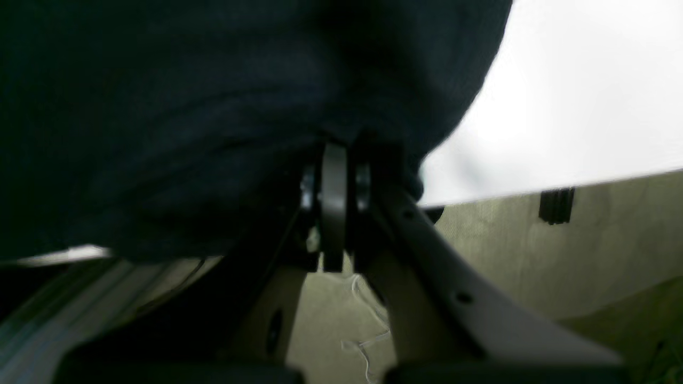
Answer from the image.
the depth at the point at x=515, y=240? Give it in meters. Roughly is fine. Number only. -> 0.95
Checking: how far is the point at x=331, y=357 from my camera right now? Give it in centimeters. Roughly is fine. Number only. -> 115
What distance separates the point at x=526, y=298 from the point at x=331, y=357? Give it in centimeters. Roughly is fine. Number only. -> 75
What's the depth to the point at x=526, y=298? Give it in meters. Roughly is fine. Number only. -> 1.04
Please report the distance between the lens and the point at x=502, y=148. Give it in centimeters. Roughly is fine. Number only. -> 16
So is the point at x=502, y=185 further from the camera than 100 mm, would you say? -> Yep
